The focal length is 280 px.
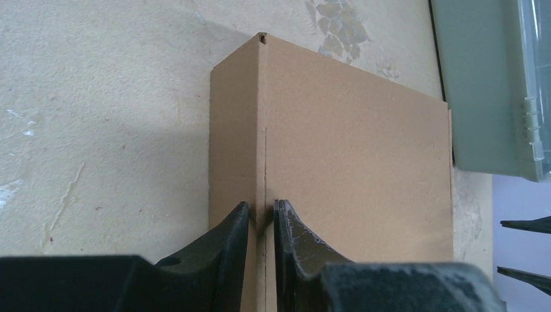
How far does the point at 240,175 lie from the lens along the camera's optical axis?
15.9 cm

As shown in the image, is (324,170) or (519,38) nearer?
(324,170)

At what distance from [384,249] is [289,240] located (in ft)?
0.501

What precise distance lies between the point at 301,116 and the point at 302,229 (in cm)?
8.0

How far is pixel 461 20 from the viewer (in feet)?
1.295

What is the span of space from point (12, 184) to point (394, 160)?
0.244 m

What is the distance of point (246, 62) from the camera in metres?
0.159

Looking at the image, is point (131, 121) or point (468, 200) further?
point (468, 200)

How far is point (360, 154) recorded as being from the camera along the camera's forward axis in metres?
0.201

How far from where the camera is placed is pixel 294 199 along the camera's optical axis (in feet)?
0.525

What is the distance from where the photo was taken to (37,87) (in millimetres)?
137

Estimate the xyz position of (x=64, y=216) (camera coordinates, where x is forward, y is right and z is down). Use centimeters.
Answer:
(14.2, -11.1, 3.0)

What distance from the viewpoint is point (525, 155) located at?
375 millimetres

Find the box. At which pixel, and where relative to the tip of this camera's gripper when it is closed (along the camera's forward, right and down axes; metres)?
(357, 162), offset (0.051, 0.064, -0.021)

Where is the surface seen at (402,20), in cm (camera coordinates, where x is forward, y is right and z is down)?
(37.4, 16.6, -18.7)

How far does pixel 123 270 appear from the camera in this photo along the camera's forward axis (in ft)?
0.110

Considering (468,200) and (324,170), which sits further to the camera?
(468,200)
